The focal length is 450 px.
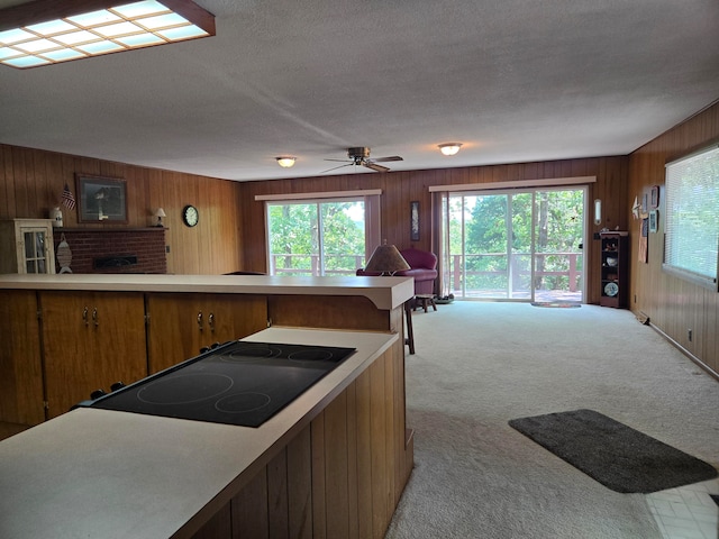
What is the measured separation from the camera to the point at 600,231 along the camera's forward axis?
277 inches

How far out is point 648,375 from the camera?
380 centimetres

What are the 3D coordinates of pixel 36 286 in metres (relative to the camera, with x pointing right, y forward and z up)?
(-1.80, 2.51, -0.10)

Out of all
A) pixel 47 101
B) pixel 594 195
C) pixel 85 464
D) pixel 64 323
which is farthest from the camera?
pixel 594 195

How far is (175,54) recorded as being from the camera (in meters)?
2.54

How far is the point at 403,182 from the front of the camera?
322 inches

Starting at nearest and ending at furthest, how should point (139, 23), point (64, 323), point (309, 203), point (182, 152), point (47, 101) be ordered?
1. point (139, 23)
2. point (64, 323)
3. point (47, 101)
4. point (182, 152)
5. point (309, 203)

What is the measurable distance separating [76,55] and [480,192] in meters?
6.49

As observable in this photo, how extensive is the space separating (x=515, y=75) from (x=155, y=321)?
2699 mm

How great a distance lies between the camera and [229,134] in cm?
466

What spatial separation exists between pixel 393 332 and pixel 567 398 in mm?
2041

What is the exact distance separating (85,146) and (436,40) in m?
4.52

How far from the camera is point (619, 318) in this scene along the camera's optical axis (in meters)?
6.11

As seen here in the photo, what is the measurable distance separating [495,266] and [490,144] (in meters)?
2.71

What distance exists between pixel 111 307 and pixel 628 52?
327 centimetres

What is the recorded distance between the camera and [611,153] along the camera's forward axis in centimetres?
675

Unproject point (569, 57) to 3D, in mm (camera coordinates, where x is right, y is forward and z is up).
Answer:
(1251, 2695, 1265)

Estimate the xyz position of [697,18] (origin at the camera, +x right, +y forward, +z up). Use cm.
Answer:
(166, 222, 123)

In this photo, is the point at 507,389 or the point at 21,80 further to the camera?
the point at 507,389

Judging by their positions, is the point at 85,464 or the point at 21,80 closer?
the point at 85,464

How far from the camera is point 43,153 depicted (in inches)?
212

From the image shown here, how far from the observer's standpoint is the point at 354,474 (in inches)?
63.8

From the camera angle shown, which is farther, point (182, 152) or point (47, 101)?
point (182, 152)
